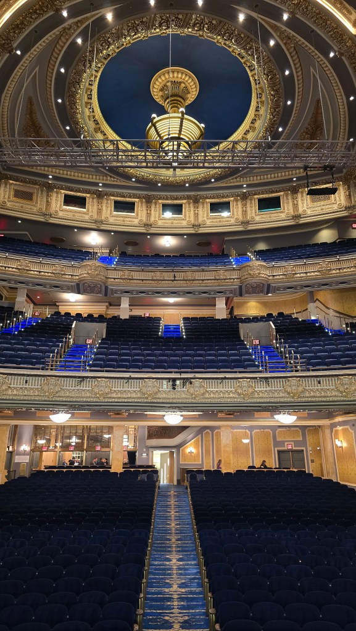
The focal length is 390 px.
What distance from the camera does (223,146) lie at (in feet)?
69.1

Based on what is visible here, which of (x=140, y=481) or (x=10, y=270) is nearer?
(x=140, y=481)

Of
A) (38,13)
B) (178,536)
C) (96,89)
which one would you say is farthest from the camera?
(96,89)

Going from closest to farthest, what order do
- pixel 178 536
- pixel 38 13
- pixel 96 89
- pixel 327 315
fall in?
pixel 178 536 < pixel 38 13 < pixel 96 89 < pixel 327 315

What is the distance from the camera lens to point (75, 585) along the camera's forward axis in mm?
4934

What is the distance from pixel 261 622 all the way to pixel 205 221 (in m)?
21.2

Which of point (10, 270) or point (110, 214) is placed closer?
point (10, 270)

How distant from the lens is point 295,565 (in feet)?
18.3

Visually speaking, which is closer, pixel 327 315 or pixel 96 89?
pixel 96 89

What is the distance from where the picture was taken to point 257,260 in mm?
20047

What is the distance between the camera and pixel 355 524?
8.11 m

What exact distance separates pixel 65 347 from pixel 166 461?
7.18 m

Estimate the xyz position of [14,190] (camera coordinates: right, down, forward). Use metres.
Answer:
(-9.02, -6.93, 21.47)

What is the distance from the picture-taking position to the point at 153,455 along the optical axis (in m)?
18.2

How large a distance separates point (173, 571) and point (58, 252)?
59.5ft

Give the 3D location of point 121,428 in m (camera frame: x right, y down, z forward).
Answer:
(-2.20, 4.39, 15.08)

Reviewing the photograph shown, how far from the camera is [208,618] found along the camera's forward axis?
538 centimetres

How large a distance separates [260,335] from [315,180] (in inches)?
365

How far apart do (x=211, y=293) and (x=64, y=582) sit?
17.1 metres

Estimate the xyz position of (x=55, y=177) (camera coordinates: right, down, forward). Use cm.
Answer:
(-684, -768, 2167)

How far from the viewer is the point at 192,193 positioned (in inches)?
913

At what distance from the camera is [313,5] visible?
12148 mm

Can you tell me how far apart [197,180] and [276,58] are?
297 inches
